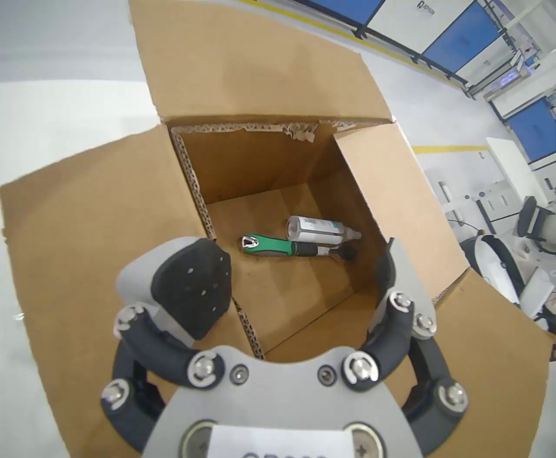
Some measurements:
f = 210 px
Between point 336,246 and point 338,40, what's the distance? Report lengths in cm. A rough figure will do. Roughly 272cm in a straight line.
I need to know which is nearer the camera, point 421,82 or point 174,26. Point 174,26 sits closer.
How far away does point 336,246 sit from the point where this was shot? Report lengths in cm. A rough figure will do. The depth is 35cm.
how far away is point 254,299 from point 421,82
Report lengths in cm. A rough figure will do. About 399cm apart.
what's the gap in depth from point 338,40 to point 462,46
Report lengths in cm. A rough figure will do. 94cm behind.
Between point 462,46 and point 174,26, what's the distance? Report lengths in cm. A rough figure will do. roughly 508cm
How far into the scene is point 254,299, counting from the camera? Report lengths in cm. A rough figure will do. I'd say 29cm.
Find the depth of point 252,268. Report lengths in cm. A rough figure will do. I'd say 30cm.
